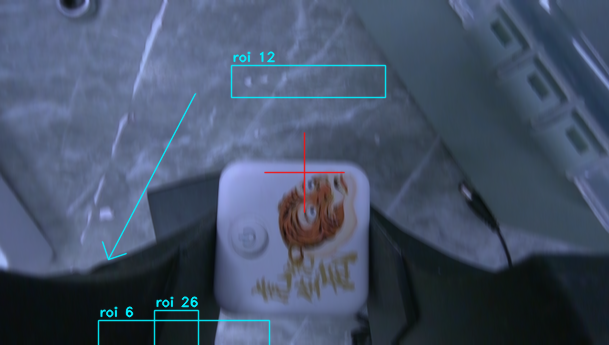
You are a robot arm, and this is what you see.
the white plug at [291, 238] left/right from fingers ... 0.1 centimetres to the left
